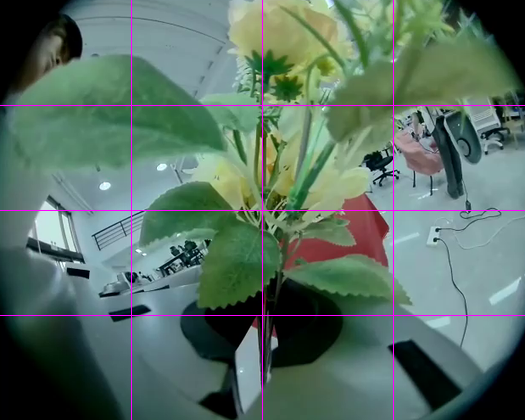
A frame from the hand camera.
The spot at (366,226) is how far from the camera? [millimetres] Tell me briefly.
Close to 346 mm.
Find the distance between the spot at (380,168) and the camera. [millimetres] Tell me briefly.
The camera is 2055 mm from the spot at (380,168).
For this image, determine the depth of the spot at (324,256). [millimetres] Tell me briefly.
It's 345 mm away.
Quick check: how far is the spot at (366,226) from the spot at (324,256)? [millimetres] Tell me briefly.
Around 178 mm.
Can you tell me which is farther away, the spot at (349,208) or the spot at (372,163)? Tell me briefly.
I think the spot at (372,163).
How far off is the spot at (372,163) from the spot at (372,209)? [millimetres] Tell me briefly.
approx 2753 mm
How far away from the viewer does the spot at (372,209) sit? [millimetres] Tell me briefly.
Looks like 507 mm.
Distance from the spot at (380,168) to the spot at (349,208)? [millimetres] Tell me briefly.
Best guess: 2757 mm.
